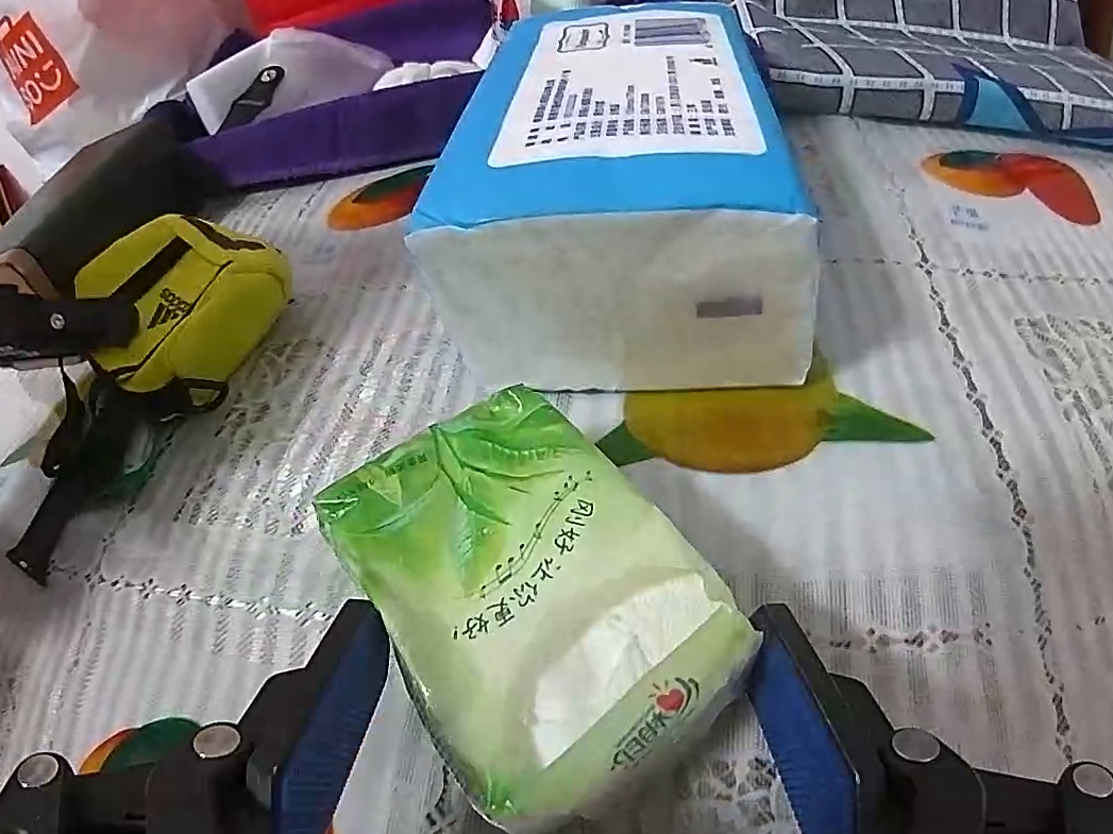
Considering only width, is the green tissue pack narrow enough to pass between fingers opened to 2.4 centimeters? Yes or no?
no

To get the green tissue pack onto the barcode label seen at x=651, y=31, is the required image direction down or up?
up

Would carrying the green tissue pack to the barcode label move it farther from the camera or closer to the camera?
farther

